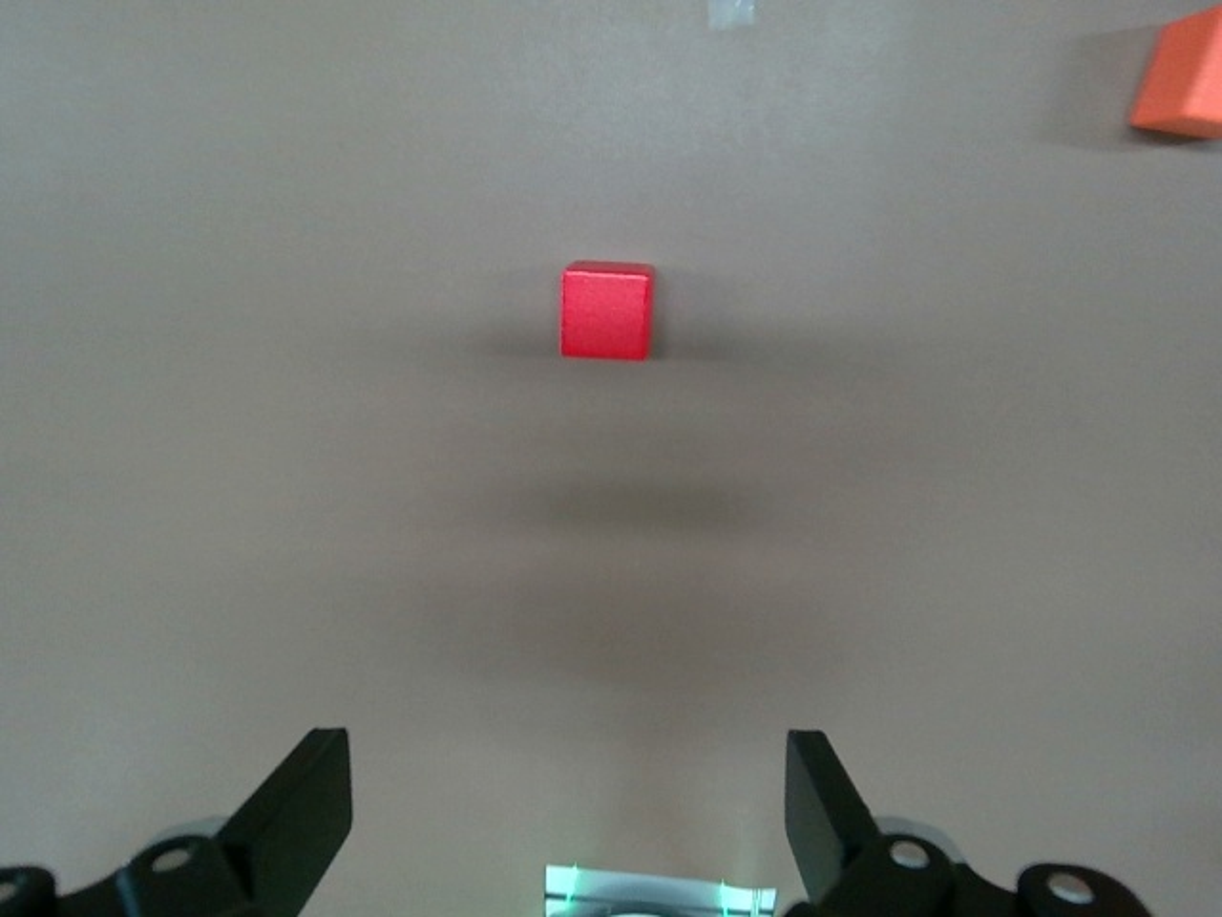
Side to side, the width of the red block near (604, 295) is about 1.9 in.
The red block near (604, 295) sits 16.0 in from the camera.
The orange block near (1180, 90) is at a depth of 14.2 in.
